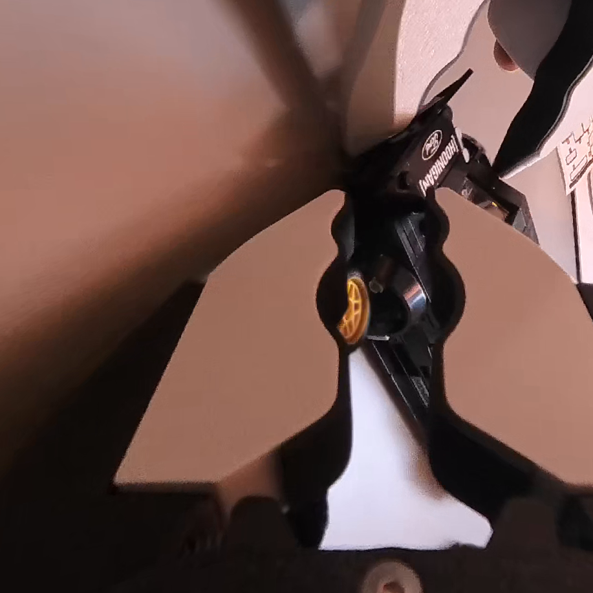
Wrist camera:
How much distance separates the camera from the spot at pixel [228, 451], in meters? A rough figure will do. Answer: It's roughly 0.07 meters from the lens.
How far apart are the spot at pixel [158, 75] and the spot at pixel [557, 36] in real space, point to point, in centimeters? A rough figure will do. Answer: The distance is about 12 centimeters.
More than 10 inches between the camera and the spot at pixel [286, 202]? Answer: No.
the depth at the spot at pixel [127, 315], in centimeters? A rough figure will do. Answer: Depth: 11 centimeters.
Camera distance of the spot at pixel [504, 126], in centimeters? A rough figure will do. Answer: 26 centimeters, roughly.
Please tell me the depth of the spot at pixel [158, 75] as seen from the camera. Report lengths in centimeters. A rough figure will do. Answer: That's 11 centimeters.
